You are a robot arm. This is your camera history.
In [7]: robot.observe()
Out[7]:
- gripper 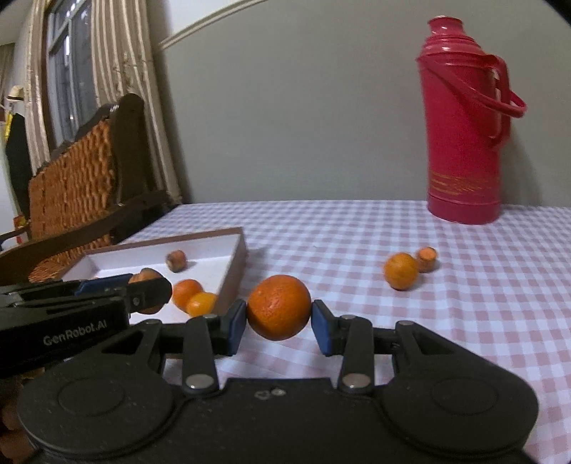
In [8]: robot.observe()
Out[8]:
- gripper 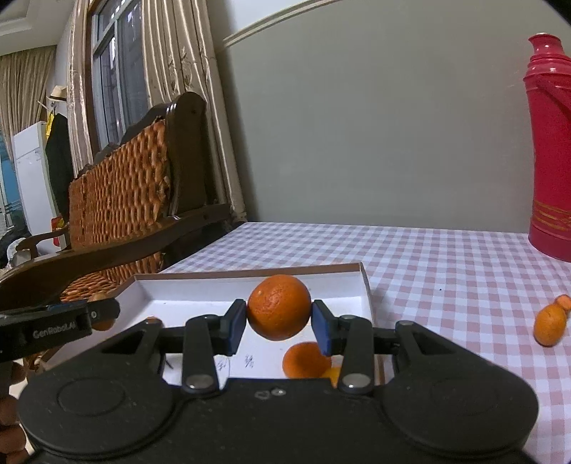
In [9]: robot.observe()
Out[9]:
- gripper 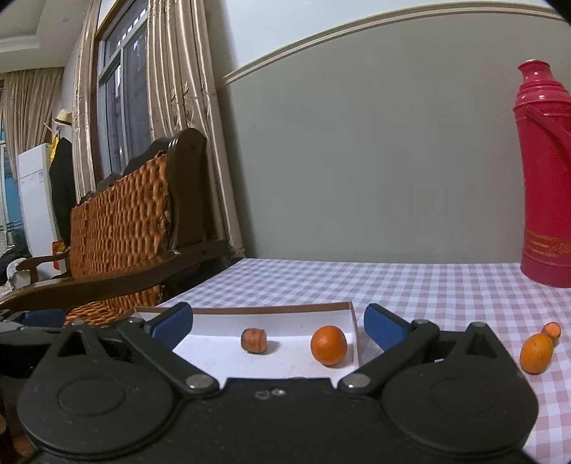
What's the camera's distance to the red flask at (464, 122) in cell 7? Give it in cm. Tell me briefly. 30.4 centimetres or so.
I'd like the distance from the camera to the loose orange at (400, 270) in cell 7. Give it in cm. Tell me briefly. The camera is 24.7 centimetres from the loose orange at (400, 270) in cell 7.
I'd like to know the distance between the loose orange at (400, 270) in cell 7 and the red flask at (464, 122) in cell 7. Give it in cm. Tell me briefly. It comes to 27.4 centimetres.
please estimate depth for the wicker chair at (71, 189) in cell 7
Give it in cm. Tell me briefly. That's 81.2 centimetres.
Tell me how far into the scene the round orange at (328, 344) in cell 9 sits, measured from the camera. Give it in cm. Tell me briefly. About 23.7 centimetres.
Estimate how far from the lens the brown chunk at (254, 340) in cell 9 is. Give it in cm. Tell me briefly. Estimated at 29.1 centimetres.
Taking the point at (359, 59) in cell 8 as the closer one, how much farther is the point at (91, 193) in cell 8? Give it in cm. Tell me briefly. Estimated 64.8 centimetres.
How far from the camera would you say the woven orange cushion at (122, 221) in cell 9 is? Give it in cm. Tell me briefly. Estimated at 84.8 centimetres.
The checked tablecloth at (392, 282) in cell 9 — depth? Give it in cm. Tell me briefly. Looks like 43.0 centimetres.
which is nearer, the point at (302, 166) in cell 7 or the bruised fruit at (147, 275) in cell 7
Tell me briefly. The bruised fruit at (147, 275) in cell 7 is nearer.
